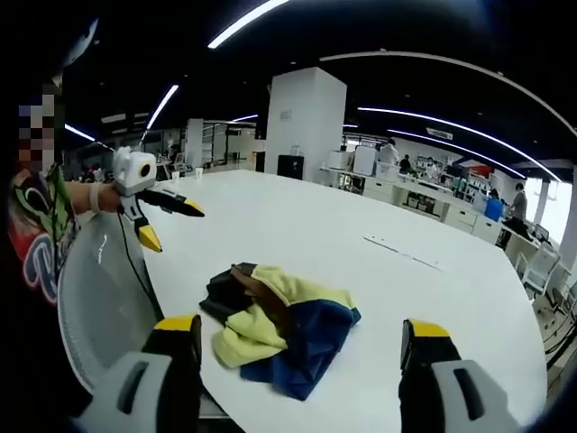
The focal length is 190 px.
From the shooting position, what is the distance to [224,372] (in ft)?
0.587

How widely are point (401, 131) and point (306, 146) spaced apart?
425.1 cm

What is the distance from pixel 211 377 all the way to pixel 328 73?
3694 mm

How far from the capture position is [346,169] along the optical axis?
2607 millimetres

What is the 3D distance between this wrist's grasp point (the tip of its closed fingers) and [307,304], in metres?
0.093

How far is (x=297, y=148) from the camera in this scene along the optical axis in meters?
2.743

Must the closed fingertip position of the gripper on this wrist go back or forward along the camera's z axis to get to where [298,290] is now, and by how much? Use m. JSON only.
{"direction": "forward", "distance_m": 0.106}

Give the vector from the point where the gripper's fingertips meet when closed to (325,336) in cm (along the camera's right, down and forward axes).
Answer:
(2.2, 7.6, 7.8)

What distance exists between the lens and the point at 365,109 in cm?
420.6

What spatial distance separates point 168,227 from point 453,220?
2552 millimetres

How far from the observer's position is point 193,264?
14.80 inches

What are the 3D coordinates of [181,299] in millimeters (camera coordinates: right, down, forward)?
(-212, 126, 278)

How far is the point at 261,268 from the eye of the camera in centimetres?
30.6

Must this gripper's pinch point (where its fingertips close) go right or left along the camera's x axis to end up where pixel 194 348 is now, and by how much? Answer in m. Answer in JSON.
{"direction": "left", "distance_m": 0.062}

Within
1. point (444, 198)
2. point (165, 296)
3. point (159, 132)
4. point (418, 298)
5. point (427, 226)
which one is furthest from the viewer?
point (159, 132)

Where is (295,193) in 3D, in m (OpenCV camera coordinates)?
(-0.021, -0.204, 1.053)

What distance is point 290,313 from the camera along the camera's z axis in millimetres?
224

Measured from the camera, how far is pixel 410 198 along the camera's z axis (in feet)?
13.394

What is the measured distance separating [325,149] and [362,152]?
85.5 centimetres

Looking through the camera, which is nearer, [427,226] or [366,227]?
[366,227]

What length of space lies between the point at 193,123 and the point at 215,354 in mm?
6429

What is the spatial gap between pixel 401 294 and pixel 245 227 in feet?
1.556

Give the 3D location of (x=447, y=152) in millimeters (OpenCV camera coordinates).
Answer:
(4814, -2500, 4380)

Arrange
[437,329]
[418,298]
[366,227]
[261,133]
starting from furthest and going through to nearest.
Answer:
[261,133]
[366,227]
[418,298]
[437,329]

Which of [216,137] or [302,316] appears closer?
[302,316]

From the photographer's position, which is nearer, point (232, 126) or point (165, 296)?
point (165, 296)

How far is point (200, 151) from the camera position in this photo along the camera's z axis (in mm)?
5040
